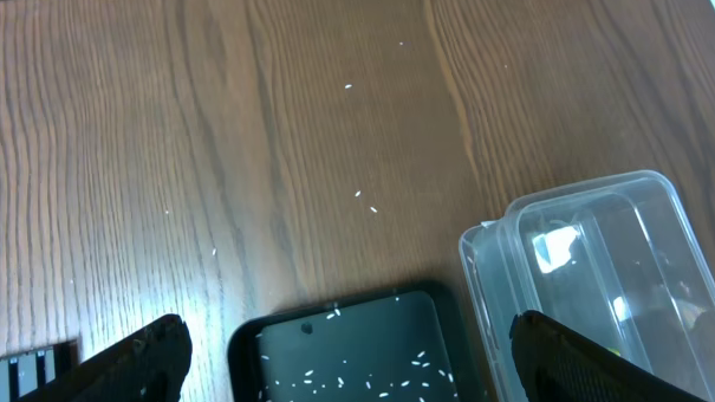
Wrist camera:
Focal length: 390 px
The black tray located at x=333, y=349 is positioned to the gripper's left.
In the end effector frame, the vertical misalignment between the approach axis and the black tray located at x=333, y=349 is 7 in down.
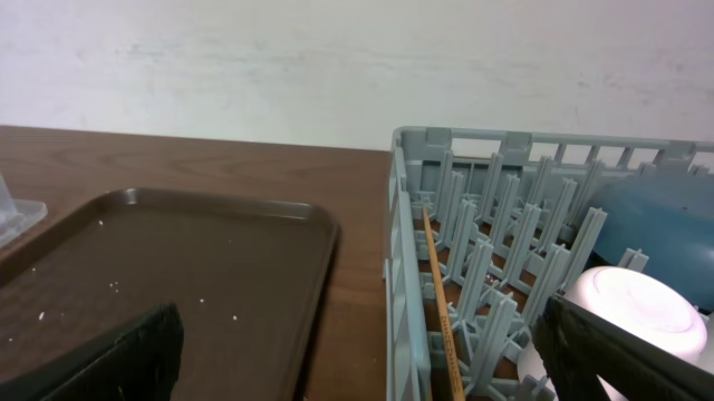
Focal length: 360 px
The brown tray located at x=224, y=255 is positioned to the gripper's left.
